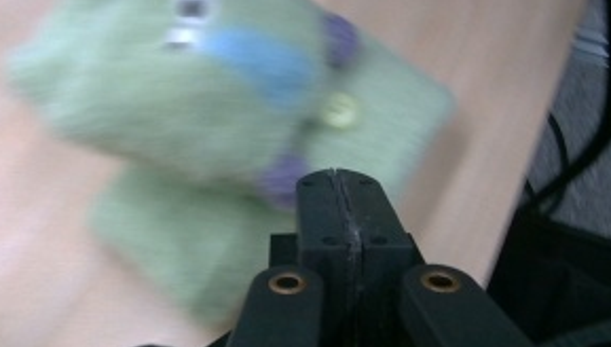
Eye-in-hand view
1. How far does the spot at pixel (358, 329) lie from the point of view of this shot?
8 centimeters
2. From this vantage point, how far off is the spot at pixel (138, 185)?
15 centimeters
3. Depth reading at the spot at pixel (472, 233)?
14 centimeters
